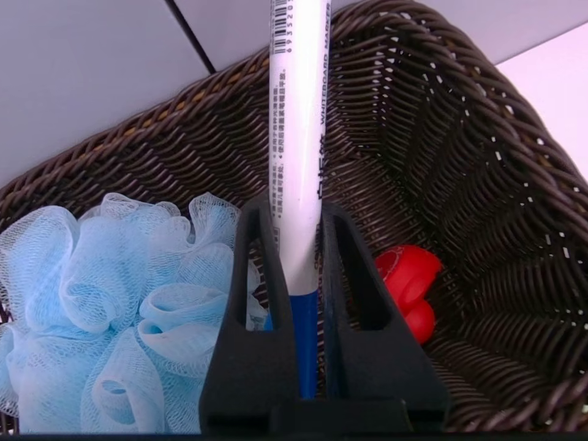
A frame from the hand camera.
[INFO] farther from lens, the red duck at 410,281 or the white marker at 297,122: the red duck
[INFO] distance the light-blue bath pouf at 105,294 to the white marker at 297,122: 4.4 inches
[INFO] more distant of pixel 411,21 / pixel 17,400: pixel 411,21
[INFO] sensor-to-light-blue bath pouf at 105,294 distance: 6.2 inches
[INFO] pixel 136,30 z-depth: 6.6 inches
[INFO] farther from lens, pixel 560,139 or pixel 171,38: pixel 560,139
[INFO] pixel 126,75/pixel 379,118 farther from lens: pixel 379,118
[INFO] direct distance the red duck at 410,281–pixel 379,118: 4.0 inches
